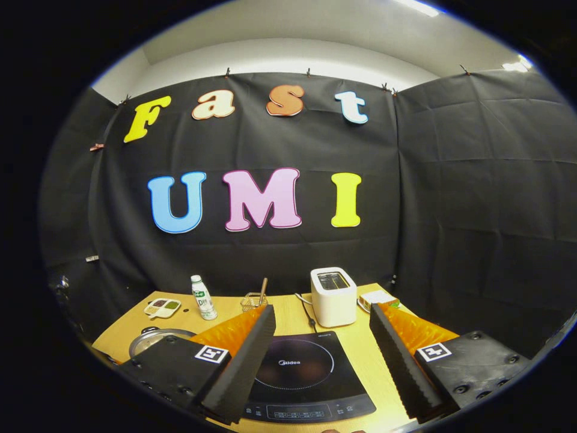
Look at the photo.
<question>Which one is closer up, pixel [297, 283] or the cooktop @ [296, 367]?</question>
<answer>cooktop @ [296, 367]</answer>
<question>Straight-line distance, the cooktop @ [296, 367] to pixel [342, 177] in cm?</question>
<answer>95.0</answer>
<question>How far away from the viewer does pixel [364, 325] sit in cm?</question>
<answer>49.8</answer>
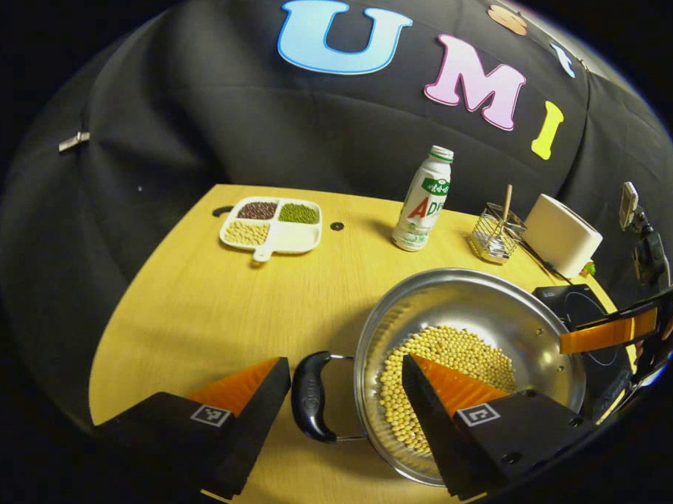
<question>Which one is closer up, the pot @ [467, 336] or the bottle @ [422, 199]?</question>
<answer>pot</answer>
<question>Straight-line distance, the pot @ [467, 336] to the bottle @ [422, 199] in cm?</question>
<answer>23.7</answer>
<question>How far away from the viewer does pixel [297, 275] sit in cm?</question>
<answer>31.0</answer>
